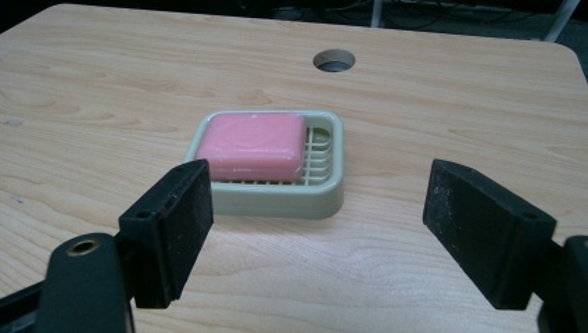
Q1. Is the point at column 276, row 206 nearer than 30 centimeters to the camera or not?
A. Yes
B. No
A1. A. Yes

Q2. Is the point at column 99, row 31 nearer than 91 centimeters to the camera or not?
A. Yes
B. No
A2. A. Yes

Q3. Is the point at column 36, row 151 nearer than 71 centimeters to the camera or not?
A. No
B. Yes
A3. B. Yes

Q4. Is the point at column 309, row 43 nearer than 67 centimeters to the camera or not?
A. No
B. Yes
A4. B. Yes

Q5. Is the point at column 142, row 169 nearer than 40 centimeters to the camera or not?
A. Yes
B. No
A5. A. Yes

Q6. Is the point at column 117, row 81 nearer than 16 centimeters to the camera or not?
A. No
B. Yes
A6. A. No

